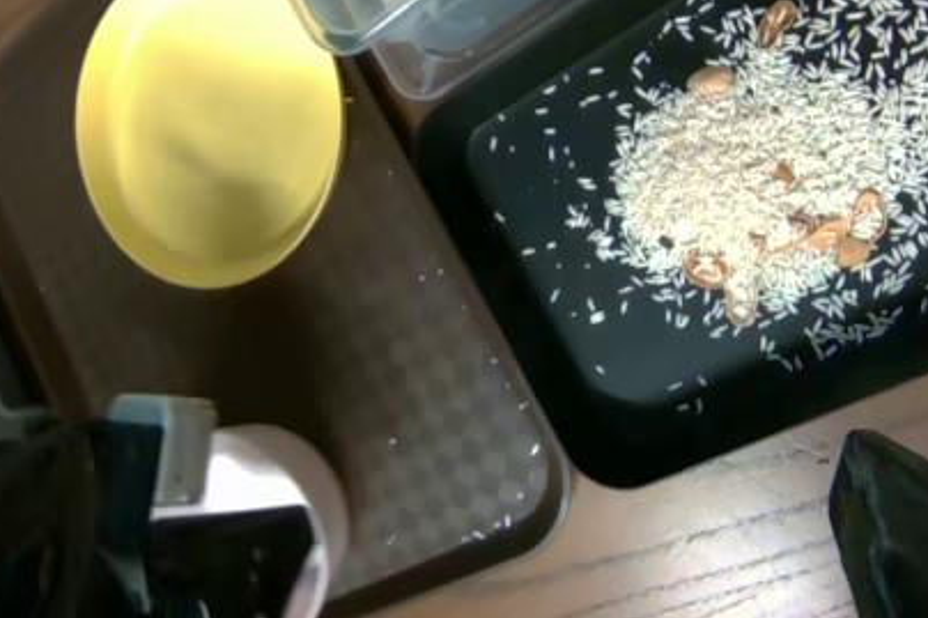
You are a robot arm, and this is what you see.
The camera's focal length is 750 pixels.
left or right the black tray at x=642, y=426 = Right.
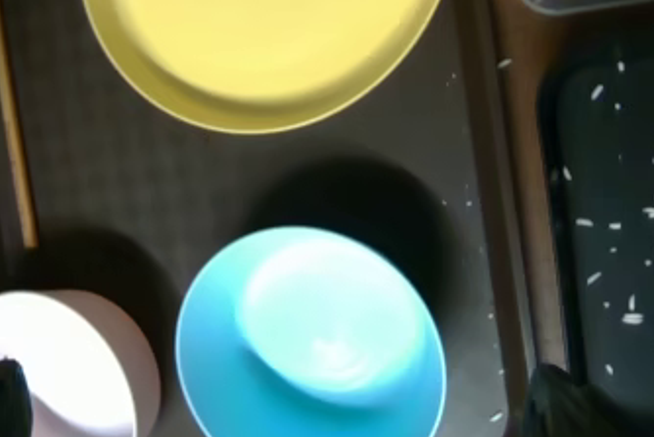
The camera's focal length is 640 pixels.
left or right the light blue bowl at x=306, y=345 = Right.
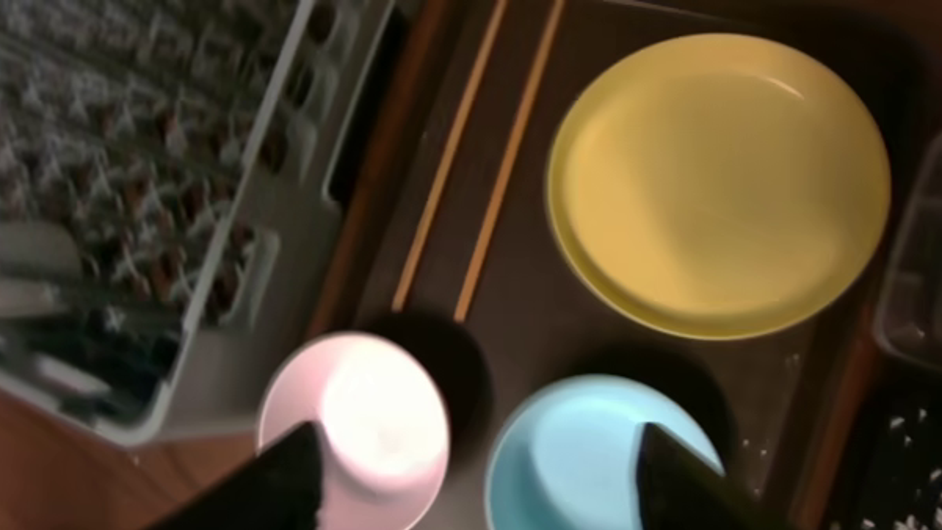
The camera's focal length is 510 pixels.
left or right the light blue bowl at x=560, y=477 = Right.
